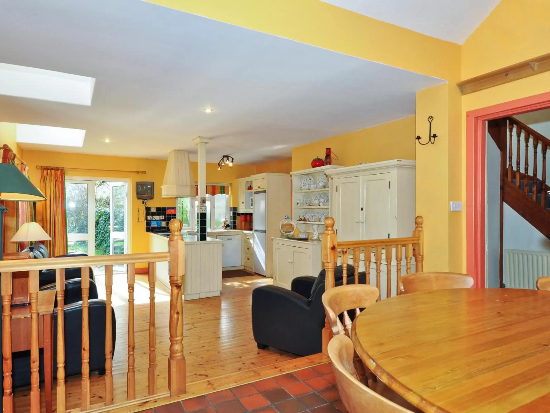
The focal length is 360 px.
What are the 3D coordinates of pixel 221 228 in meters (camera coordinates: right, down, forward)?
(-1.29, 0.54, 8.79)

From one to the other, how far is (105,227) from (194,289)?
3239 millimetres

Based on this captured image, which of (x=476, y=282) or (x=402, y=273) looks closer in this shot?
(x=476, y=282)

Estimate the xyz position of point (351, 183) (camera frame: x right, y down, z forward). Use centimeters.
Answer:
(99, -30, 460)

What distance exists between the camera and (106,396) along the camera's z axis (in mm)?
1946

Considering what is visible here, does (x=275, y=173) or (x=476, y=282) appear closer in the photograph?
(x=476, y=282)

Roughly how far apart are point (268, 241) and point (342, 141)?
2647 millimetres

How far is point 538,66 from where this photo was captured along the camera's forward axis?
2.74 metres

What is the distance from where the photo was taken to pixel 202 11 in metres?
2.21

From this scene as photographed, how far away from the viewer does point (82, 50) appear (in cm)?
265

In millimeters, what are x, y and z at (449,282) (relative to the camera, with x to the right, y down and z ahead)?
(1049, 454, 2144)

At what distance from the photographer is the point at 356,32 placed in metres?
2.74

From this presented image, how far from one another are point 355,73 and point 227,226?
20.2 ft

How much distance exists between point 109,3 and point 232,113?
228 centimetres

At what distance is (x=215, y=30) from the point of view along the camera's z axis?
7.76 ft

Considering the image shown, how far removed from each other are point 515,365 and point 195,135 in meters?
5.15

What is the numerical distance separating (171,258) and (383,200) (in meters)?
2.77

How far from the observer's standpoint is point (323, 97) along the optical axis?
3.69 meters

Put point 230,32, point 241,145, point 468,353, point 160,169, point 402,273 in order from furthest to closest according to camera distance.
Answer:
point 160,169 → point 241,145 → point 402,273 → point 230,32 → point 468,353

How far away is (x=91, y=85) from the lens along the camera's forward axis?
3.56 metres

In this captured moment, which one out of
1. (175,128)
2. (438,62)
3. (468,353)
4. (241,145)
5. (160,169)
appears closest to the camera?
(468,353)

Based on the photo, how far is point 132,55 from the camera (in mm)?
2733

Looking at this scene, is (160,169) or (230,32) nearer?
(230,32)
